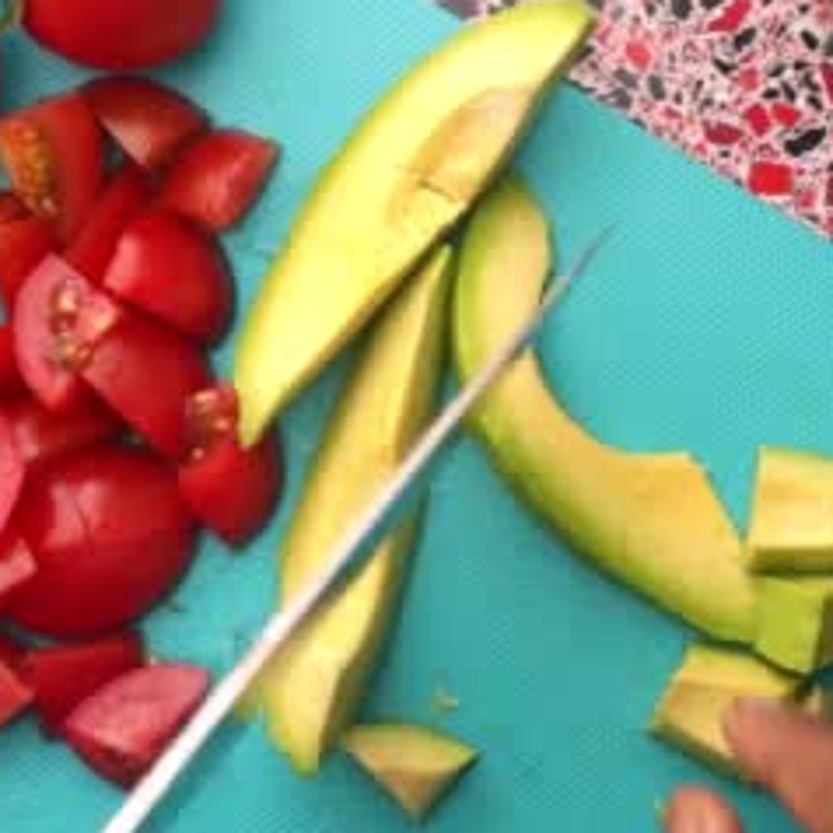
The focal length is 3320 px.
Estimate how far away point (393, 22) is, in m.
0.500
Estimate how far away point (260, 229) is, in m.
0.500
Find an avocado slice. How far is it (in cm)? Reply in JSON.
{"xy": [334, 505], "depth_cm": 48.9}
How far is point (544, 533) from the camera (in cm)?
49.6
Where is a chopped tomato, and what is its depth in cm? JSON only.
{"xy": [99, 540], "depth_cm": 48.7}
